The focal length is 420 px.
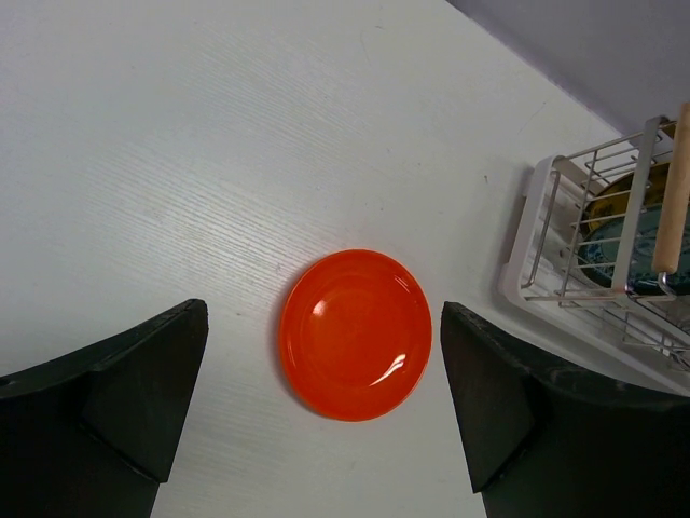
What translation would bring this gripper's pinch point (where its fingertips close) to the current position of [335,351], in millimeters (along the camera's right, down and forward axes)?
(4, 61, 225)

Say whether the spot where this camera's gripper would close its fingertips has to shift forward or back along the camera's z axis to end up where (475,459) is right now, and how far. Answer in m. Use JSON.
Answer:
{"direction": "back", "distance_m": 0.039}

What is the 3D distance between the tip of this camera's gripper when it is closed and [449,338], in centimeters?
4.4

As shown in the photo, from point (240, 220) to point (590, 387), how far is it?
31.8 cm

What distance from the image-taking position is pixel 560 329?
1.631 feet

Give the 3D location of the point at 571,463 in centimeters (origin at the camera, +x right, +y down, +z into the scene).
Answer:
(3.7, 3.1, 6.6)

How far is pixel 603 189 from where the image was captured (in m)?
0.420

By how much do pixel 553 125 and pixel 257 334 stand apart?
1.445ft

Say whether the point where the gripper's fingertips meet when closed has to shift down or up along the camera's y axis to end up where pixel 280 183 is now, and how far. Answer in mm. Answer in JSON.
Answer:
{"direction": "up", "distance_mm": 87}

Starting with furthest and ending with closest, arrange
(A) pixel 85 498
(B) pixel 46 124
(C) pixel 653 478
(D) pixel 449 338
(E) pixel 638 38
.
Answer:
1. (E) pixel 638 38
2. (B) pixel 46 124
3. (D) pixel 449 338
4. (A) pixel 85 498
5. (C) pixel 653 478

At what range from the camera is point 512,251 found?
0.449 meters

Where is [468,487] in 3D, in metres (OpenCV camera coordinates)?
(0.134, 0.228, 0.428)

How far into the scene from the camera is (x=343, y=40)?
414mm

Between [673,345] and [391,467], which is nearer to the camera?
[391,467]

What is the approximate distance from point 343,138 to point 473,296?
213 mm

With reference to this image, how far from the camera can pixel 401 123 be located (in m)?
0.432

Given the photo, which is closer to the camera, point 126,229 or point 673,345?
point 126,229

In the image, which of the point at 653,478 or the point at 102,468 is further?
the point at 102,468

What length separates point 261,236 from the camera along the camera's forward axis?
0.365 meters

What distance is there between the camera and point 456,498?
1.380 feet

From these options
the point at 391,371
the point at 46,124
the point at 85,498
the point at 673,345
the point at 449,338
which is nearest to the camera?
the point at 85,498

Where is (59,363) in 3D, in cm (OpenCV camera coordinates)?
(-5.9, 2.1, 8.9)

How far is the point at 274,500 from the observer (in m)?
0.350

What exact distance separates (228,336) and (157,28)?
0.853 feet

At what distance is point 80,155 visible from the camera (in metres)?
0.315

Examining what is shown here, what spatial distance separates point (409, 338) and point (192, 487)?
0.222m

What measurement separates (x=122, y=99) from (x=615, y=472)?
377mm
